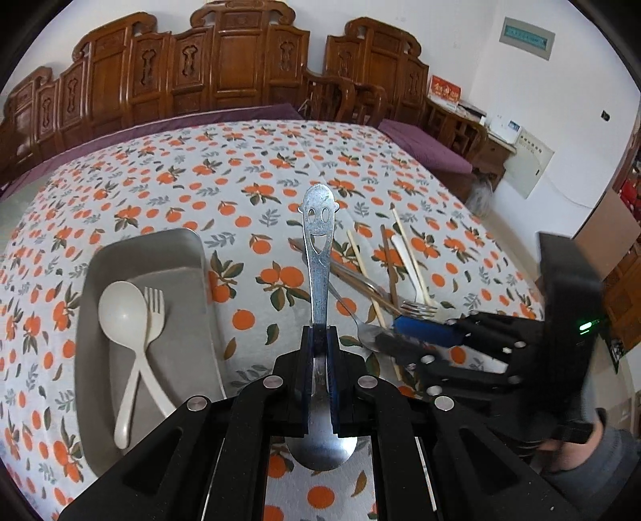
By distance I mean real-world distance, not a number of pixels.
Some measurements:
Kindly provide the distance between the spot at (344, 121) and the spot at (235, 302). 74.1 centimeters
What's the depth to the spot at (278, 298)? 23.6 centimeters
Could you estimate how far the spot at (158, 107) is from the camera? 79.3 centimeters
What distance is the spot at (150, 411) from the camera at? 13.9 centimeters
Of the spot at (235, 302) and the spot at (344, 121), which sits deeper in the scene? The spot at (344, 121)
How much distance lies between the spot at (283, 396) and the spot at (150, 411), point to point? 15.7 centimeters
